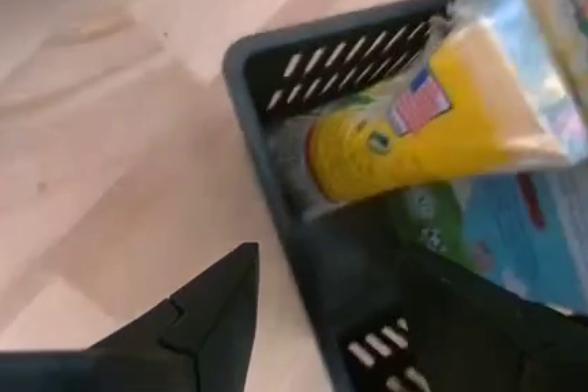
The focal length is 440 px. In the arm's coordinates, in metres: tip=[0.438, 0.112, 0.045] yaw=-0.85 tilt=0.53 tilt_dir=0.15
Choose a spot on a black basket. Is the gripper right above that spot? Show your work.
Black basket: pixel (296, 66)
Going straight down, the gripper lands at: (278, 246)
Error right in the image ≈ -0.008 m (measured parallel to the ground, though from here the point appears right of the landing spot)
Error up in the image ≈ 0.052 m
Image right, in the arm's axes = (cos(yaw), sin(yaw)) = (cos(-0.85), sin(-0.85)) = (0.660, -0.751)
Image up, in the arm's axes = (-sin(yaw), cos(yaw)) = (0.751, 0.660)
Move = error right × image right + error up × image up = -0.008 × (0.660, -0.751) + 0.052 × (0.751, 0.660) = (0.034, 0.040) m
Target = tip + move = (0.438, 0.112) + (0.034, 0.040) = (0.472, 0.152) m
Distance to move = √(0.034² + 0.040²) = 0.052 m
Lined up (within 0.02 m)? 0.052 ≥ 0.02, so no
